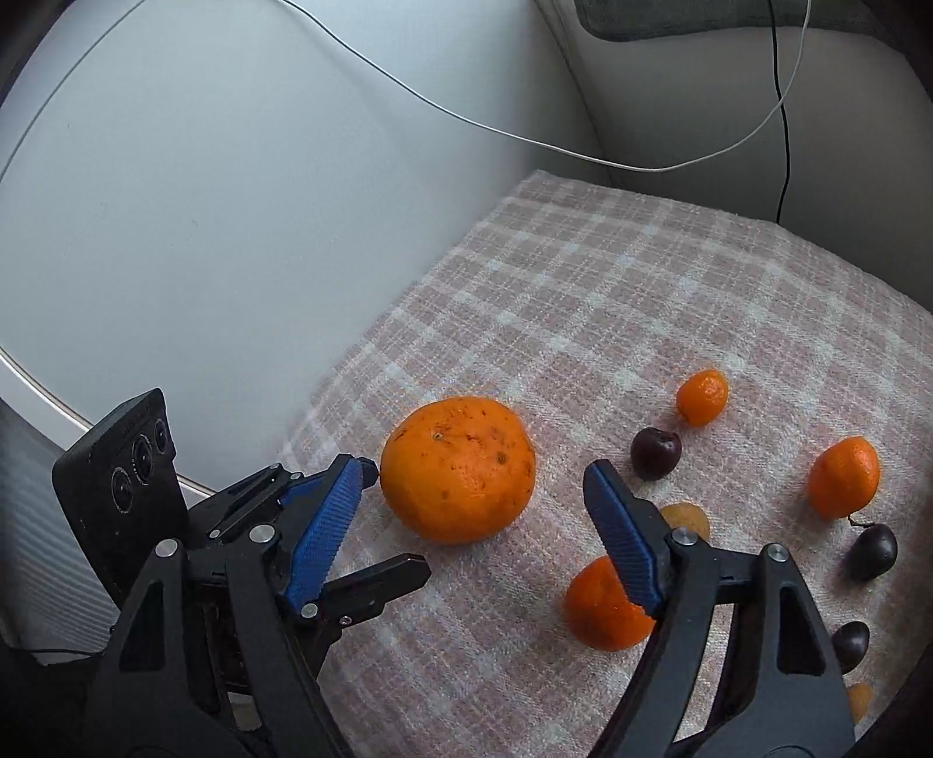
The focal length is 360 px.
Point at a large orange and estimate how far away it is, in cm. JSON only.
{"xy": [458, 464], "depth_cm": 14.1}
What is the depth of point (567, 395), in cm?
19.3
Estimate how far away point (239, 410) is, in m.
0.279
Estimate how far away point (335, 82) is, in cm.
20.1
